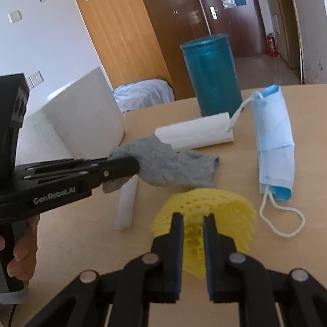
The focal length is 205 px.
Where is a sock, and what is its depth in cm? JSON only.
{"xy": [166, 160], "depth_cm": 21.7}
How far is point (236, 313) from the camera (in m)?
0.13
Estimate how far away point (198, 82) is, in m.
0.33
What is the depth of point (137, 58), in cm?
148.4
